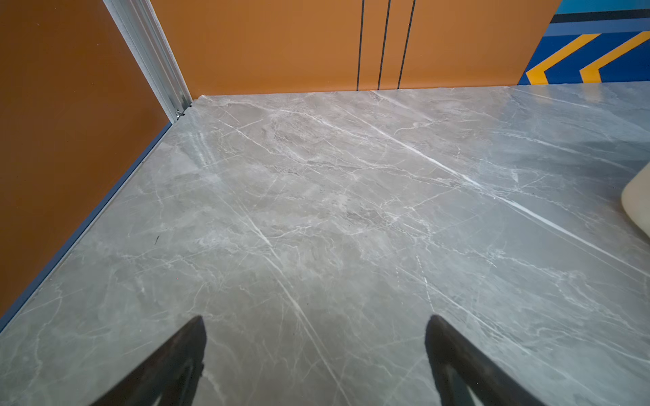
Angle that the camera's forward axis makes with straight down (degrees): 43°
